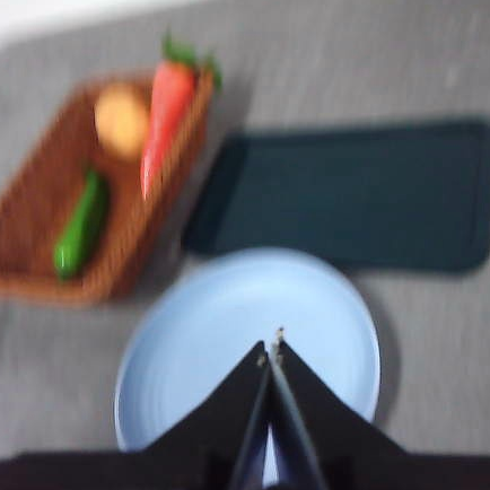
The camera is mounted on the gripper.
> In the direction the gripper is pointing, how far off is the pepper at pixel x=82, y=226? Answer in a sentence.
The approach depth from the fingertips to the pepper at pixel x=82, y=226 is about 36.1cm.
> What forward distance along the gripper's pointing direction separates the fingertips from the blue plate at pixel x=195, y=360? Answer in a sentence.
Moving straight along its axis, the tool tip reaches the level of the blue plate at pixel x=195, y=360 after 24.8cm.
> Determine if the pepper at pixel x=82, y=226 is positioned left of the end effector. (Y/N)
Y
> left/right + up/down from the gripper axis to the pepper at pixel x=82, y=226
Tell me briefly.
You'd move 18.0cm left and 7.8cm down.
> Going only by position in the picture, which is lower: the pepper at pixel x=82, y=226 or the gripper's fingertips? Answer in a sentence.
The gripper's fingertips are lower in the picture.
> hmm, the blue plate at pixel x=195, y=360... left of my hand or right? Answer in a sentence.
To center on the blue plate at pixel x=195, y=360, the arm must translate left.
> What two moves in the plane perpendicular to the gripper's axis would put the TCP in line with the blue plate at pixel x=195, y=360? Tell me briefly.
It's 6.1cm left and 15.5cm down in the gripper's frame.
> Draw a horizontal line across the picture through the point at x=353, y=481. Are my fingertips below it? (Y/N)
N.
